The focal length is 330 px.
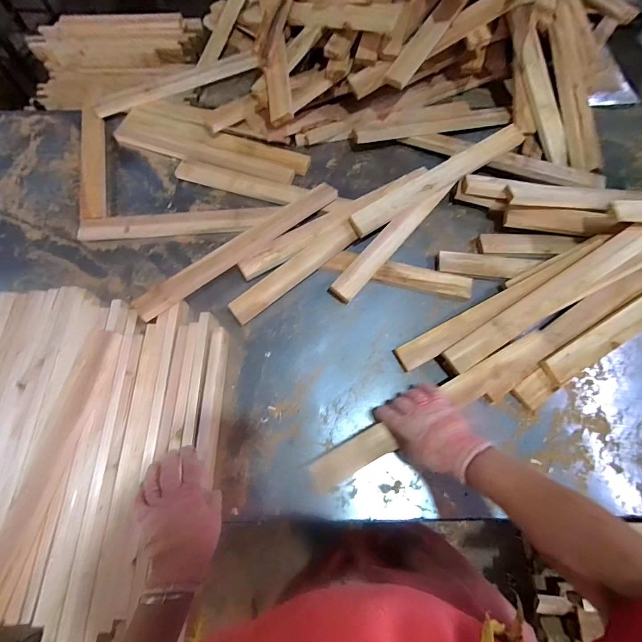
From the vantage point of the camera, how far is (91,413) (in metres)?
0.564

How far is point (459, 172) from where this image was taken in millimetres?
766

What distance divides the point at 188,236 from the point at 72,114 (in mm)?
601

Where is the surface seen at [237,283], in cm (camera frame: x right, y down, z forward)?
(-17.9, -8.1, 70.5)

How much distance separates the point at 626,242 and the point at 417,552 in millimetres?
728

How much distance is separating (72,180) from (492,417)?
3.635 ft

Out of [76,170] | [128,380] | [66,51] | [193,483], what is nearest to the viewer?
[193,483]

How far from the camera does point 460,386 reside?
0.598 meters

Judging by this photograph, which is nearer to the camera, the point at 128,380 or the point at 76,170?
the point at 128,380

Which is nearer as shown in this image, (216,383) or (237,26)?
(216,383)

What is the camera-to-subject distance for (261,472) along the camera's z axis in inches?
22.72

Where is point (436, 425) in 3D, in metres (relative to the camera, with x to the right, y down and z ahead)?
(0.170, 0.154, 0.483)

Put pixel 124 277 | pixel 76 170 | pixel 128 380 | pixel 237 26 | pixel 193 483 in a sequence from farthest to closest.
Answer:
pixel 237 26
pixel 76 170
pixel 124 277
pixel 128 380
pixel 193 483

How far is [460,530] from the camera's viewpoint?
1.223 m

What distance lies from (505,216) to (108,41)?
4.692 feet

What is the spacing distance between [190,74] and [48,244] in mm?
624

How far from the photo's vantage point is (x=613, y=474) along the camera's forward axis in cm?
59.0

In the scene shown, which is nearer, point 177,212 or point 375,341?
point 375,341

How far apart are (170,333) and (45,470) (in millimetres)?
284

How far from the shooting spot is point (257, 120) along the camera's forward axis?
85.2 cm

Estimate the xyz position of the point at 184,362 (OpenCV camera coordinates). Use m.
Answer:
(-0.251, 0.076, 0.603)

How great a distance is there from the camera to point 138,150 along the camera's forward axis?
862mm

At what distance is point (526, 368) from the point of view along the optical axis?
62.4 centimetres
